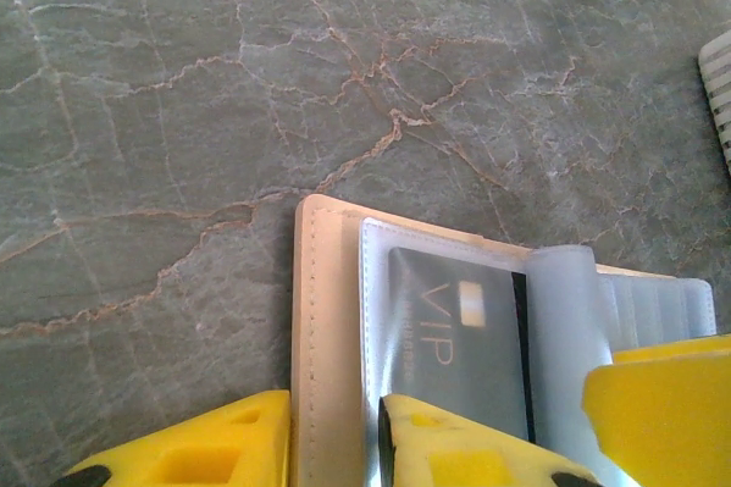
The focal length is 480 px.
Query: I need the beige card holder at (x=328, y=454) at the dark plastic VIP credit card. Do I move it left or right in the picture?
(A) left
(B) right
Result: B
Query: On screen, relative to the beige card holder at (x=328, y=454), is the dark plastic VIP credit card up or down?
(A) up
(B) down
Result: A
